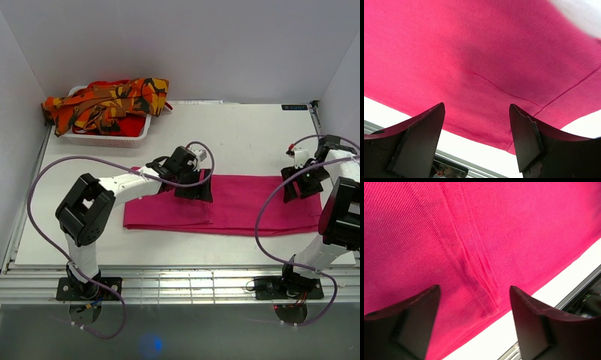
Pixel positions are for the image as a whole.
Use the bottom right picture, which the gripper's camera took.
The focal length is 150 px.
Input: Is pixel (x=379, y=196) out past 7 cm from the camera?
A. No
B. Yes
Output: B. Yes
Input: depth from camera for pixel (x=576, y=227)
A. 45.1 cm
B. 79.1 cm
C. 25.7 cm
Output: C. 25.7 cm
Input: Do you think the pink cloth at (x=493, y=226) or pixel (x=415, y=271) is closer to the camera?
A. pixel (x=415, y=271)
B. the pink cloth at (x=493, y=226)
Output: A. pixel (x=415, y=271)
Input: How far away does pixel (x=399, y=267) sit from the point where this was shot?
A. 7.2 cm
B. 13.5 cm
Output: B. 13.5 cm
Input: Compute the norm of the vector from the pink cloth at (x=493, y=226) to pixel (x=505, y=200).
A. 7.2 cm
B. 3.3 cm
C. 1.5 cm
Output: B. 3.3 cm
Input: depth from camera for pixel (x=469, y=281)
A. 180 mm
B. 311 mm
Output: A. 180 mm
